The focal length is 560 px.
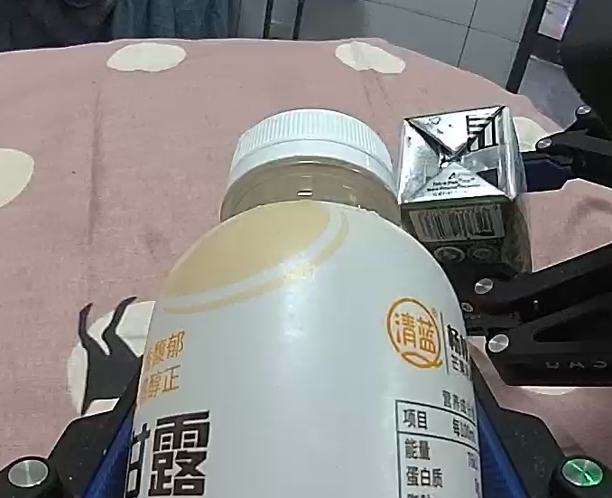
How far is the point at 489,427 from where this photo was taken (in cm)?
9.1

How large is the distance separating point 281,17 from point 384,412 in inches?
51.85

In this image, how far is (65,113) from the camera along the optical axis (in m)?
0.363

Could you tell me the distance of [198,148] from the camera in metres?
0.341

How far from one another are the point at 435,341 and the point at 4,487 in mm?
75

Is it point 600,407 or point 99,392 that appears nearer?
point 99,392

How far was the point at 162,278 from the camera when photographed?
25.3 centimetres

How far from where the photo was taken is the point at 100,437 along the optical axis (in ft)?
0.292

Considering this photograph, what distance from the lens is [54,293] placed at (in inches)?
9.42

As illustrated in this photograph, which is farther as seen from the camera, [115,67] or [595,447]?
[115,67]

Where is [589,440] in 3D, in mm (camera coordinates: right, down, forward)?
(121, 84, 207)

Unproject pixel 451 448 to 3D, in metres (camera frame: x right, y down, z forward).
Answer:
(0.023, 0.031, 0.081)

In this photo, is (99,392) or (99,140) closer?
(99,392)

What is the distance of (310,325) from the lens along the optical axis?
0.273 ft

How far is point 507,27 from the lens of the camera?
1.237 meters

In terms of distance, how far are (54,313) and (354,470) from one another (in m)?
0.197

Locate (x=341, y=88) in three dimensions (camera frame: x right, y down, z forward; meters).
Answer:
(0.028, -0.126, 0.425)

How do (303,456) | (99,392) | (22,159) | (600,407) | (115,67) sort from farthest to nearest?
(115,67) > (22,159) > (600,407) > (99,392) > (303,456)

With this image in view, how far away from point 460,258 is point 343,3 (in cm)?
126.0

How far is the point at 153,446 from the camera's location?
0.082 metres

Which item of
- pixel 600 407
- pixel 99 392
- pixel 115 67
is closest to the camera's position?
pixel 99 392

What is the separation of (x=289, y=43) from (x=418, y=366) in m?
0.452
